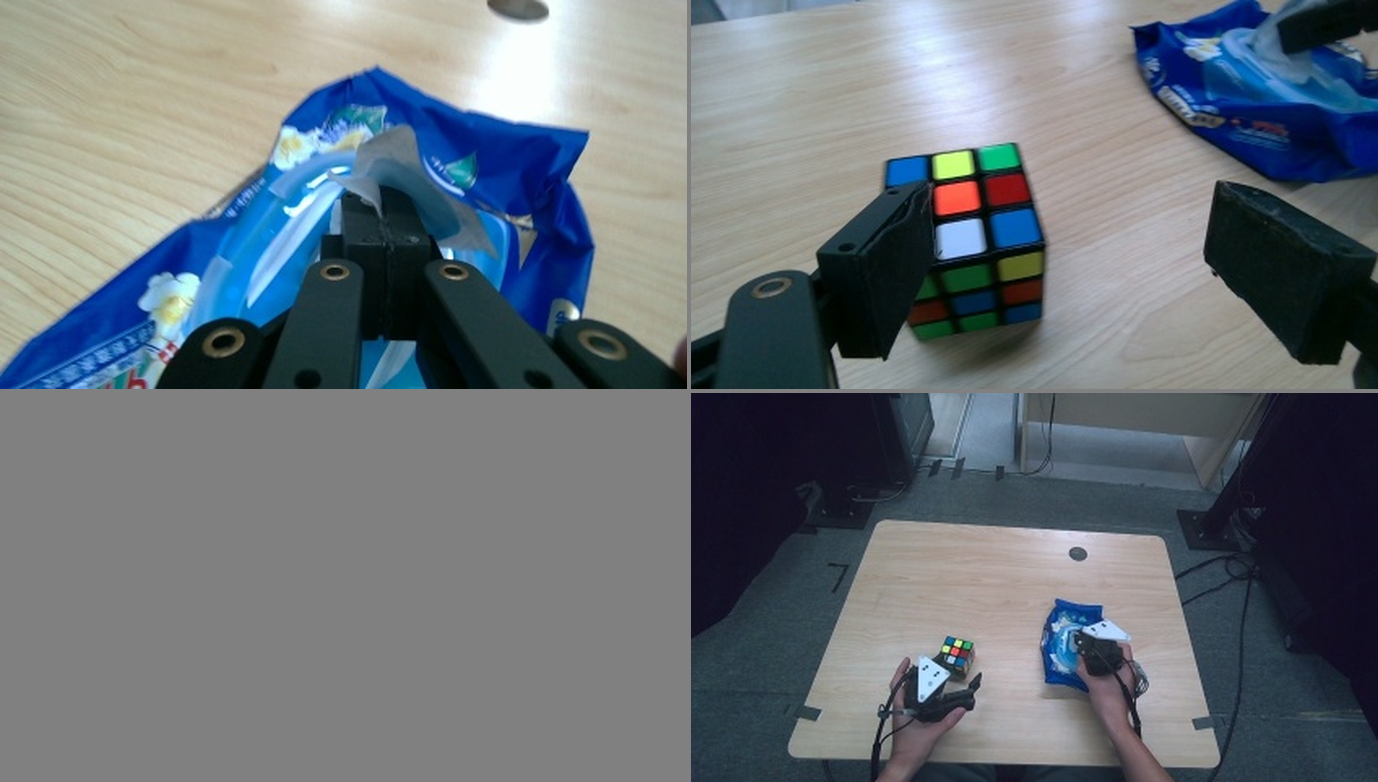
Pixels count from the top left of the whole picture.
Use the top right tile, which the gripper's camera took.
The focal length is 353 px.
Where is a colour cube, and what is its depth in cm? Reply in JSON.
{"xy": [971, 234], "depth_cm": 12.0}
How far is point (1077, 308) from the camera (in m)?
0.162
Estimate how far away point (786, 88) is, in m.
0.285
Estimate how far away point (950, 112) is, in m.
0.263
